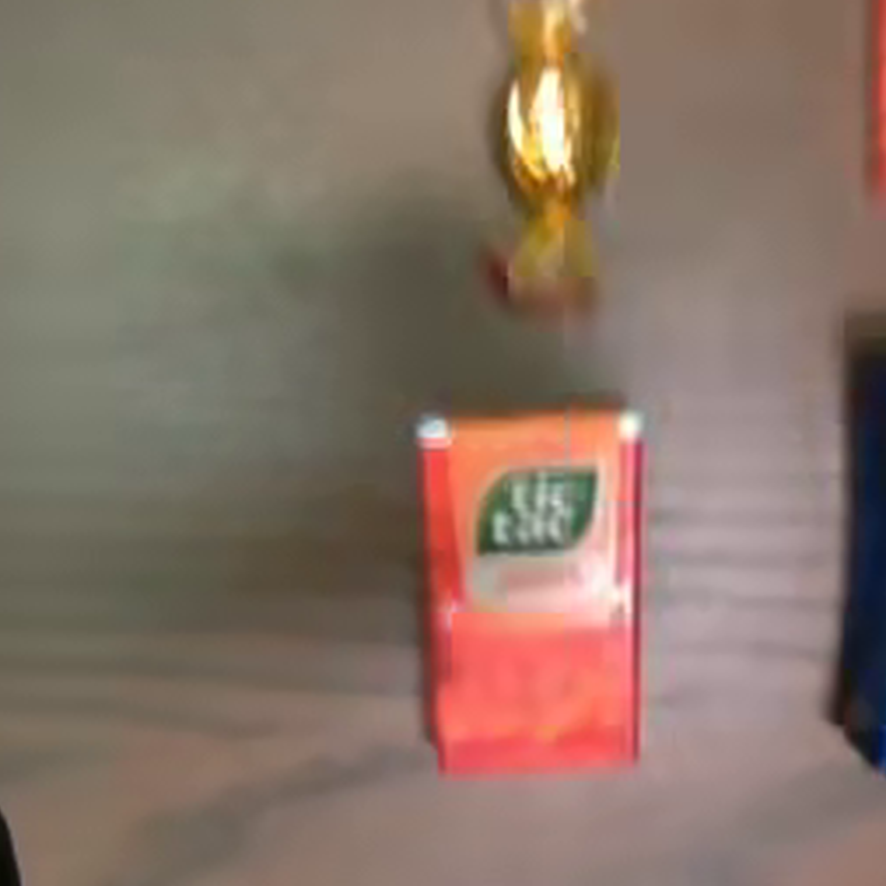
Does the orange box at (x=537, y=474) come in narrower than 0.02 m?
[A] No
[B] Yes
-> A
From the gold-wrapped candy at (x=558, y=110) to the orange box at (x=537, y=474): what is the 3D move in camera-relative left/right, up/down and forward/back?
[A] left 0.003 m; up 0.060 m; forward 0.002 m
[B] left 0.003 m; down 0.060 m; forward 0.002 m
-> B
